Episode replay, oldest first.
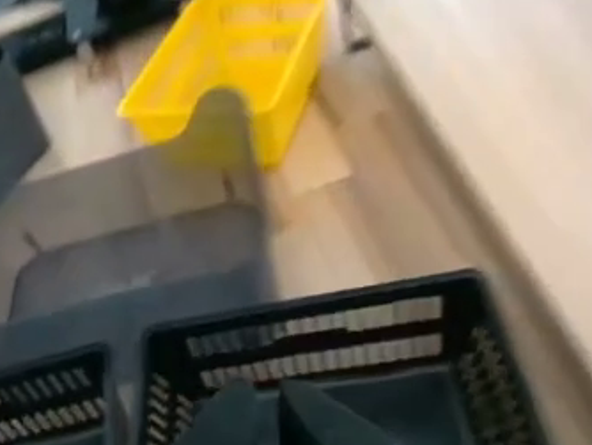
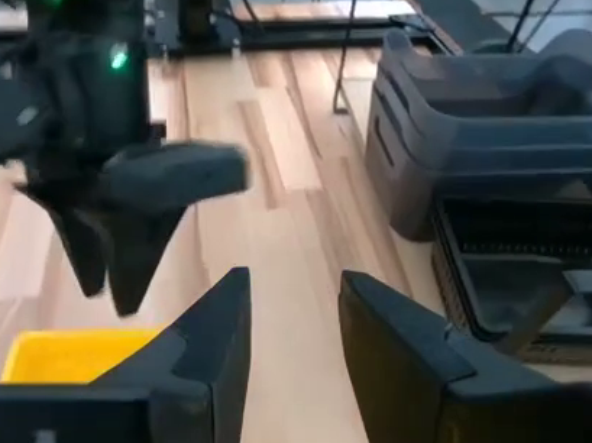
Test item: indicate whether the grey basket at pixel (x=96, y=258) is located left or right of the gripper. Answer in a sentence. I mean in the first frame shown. To line up with the grey basket at pixel (x=96, y=258), the gripper must shift left.
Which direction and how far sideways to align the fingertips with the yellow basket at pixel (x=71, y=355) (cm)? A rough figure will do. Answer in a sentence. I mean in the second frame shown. The lateral offset of the yellow basket at pixel (x=71, y=355) from the gripper fingertips is 13cm to the left.
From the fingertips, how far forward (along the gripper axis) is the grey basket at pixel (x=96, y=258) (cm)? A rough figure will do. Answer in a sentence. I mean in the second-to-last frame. Depth-wise, along the approach, the grey basket at pixel (x=96, y=258) lies in front of the fingers by 28cm.
